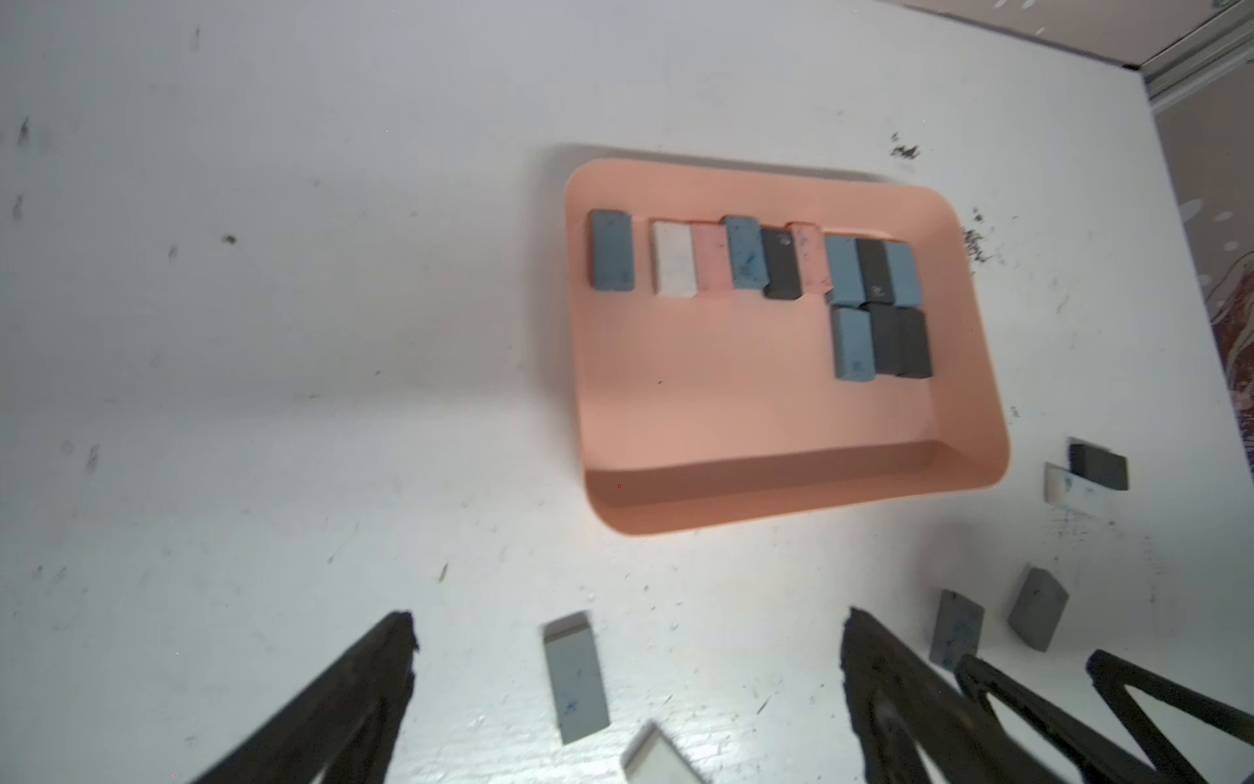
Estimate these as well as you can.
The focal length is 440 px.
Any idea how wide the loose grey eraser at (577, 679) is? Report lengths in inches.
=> Roughly 1.0 in
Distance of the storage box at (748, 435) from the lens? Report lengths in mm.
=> Roughly 273 mm
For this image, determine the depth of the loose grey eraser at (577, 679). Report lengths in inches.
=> Roughly 8.6 in
